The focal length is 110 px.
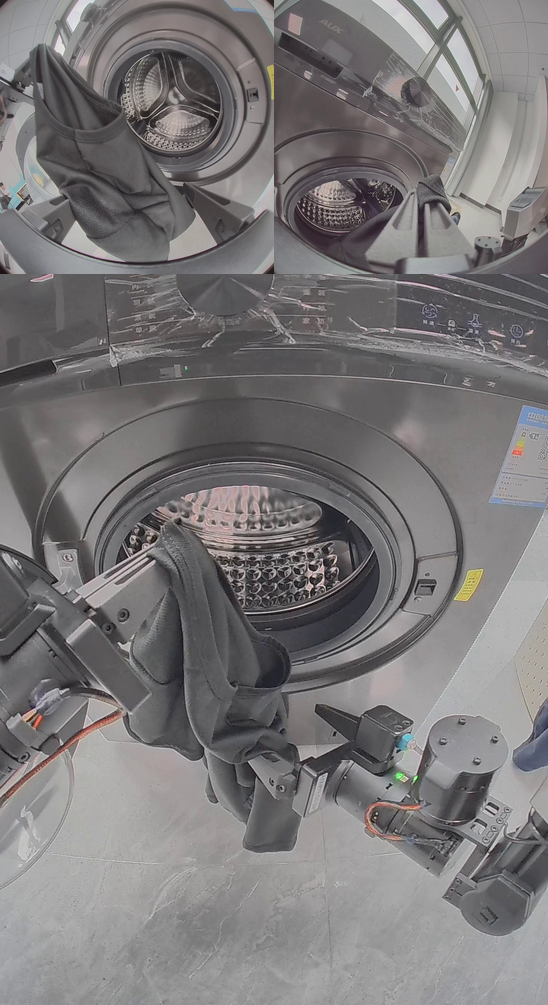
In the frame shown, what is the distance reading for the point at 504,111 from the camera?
6.028 ft

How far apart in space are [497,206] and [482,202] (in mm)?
438

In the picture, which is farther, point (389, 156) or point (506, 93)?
point (506, 93)

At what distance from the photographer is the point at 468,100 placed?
1.943m

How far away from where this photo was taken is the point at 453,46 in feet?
3.864

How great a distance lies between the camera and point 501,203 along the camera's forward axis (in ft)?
5.192

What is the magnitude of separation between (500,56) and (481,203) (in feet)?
9.907

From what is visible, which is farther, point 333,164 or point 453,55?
point 453,55

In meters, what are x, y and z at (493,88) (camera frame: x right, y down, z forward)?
(2.172, -1.290, 2.129)

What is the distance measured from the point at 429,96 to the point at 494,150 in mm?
2410

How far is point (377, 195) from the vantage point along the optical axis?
21.12 inches

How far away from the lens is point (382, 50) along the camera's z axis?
134mm

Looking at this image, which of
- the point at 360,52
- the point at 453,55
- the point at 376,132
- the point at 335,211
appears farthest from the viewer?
the point at 453,55

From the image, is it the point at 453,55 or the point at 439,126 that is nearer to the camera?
the point at 439,126

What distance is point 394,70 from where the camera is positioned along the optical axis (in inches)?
6.04

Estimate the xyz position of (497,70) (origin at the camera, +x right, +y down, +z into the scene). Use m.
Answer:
(1.876, -1.456, 1.588)

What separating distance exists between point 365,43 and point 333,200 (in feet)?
2.076

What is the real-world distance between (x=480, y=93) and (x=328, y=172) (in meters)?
2.702

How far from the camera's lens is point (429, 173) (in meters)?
0.288

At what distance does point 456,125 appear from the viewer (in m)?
0.315

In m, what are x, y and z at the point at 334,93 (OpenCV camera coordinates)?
(-0.101, -0.056, 0.115)

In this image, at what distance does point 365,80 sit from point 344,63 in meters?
0.037

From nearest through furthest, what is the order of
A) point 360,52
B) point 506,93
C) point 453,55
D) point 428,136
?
point 360,52 < point 428,136 < point 453,55 < point 506,93
